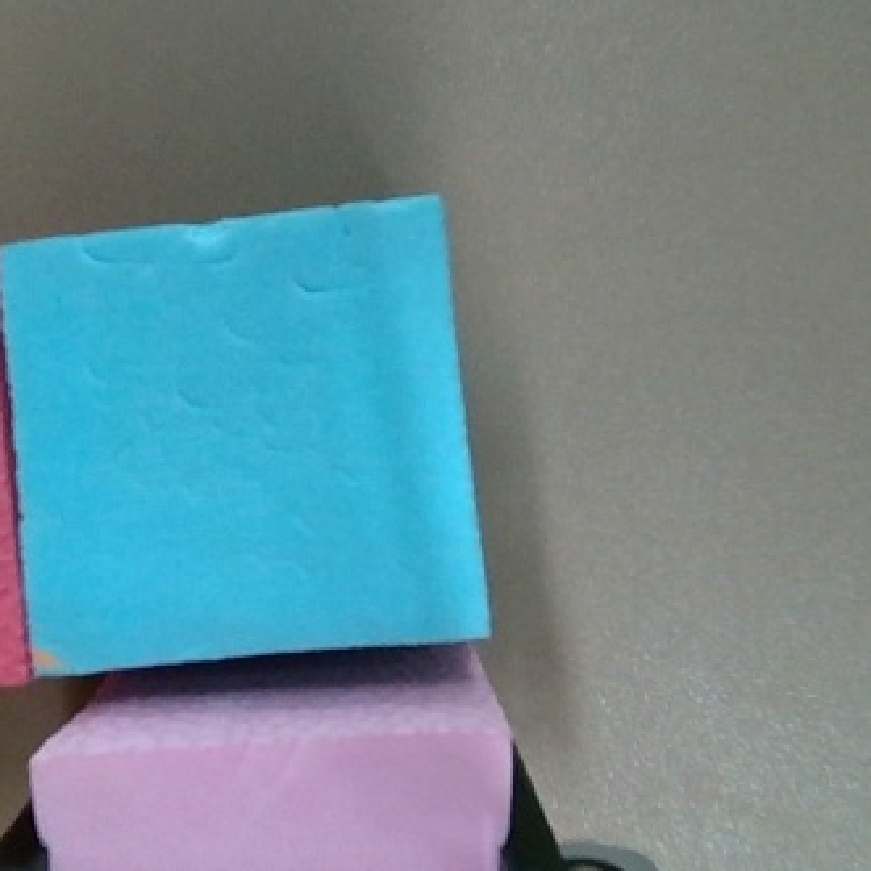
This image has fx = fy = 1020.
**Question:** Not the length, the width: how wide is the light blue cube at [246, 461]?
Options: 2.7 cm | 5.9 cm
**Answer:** 5.9 cm

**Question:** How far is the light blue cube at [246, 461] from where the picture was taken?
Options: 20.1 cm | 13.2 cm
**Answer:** 13.2 cm

